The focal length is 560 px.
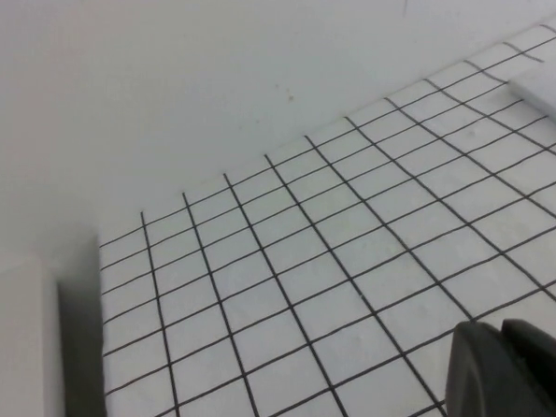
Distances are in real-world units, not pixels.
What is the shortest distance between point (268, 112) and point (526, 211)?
0.30 metres

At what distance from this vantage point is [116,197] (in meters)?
0.61

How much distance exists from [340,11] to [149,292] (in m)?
0.34

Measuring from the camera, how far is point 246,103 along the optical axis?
601 mm

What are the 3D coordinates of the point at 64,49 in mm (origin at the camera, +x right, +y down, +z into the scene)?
(-191, -143, 506)

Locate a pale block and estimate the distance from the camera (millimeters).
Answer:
(13, 354), 500 millimeters

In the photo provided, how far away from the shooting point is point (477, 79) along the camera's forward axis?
60.7 centimetres

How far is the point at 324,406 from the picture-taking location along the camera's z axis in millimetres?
350

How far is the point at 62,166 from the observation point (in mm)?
570

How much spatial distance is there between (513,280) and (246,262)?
22.0 centimetres

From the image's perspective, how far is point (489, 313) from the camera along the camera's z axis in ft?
1.19

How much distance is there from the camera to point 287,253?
48.5cm

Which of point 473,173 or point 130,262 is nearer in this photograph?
point 473,173

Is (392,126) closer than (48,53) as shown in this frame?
No

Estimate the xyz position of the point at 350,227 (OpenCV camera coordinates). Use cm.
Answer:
(6.3, 1.7, 48.5)

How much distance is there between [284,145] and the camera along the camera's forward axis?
25.33 inches

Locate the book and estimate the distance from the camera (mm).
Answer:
(550, 82), 524 mm

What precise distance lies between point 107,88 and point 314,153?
0.724 feet

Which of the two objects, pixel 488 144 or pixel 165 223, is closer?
pixel 488 144
